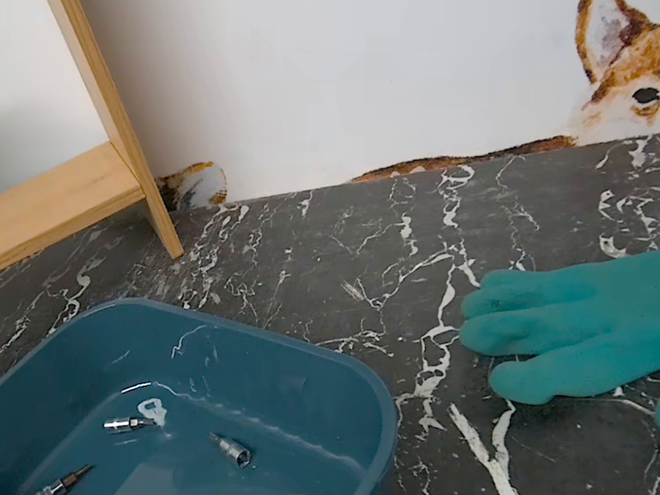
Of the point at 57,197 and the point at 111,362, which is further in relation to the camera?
the point at 57,197

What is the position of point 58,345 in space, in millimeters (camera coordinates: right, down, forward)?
(-179, 60, 355)

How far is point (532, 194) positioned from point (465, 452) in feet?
0.780

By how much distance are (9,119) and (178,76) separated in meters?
0.220

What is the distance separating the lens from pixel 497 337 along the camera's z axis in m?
0.327

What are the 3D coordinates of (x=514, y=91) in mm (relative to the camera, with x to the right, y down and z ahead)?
(152, -117, 547)

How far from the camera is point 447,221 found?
0.475m

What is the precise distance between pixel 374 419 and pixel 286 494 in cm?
7.0

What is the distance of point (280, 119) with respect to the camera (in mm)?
594

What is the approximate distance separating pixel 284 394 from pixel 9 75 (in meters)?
0.506

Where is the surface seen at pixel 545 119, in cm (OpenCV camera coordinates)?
(18.0, -9.6, 55.1)

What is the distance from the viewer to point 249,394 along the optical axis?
0.337 metres

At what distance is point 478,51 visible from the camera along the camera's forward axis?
53.7cm

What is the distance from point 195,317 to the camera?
0.335 metres

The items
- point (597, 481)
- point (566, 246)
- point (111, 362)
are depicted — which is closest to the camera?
point (597, 481)

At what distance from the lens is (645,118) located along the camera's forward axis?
21.12 inches

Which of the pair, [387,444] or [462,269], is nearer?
[387,444]

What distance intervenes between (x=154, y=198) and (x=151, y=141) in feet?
0.471

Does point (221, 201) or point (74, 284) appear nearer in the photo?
point (74, 284)

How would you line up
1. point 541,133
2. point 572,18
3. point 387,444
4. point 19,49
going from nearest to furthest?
point 387,444, point 572,18, point 541,133, point 19,49

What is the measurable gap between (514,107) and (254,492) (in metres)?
0.396

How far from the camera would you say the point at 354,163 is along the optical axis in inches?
23.66

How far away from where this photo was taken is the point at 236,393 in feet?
1.127
